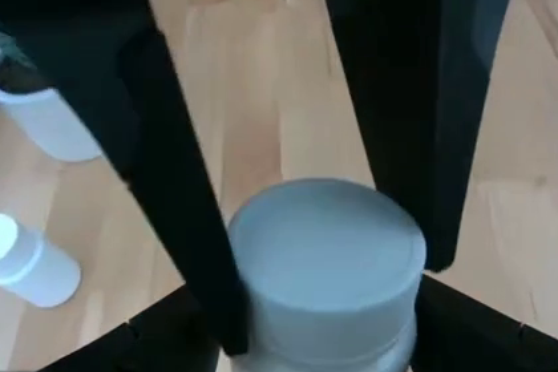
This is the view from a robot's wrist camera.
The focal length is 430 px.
Tell me the width of the white cap at pixel (328, 243) in the real world.
3.0 centimeters

closest to cam between the white plant pot and the white cap at pixel (328, 243)?
The white cap

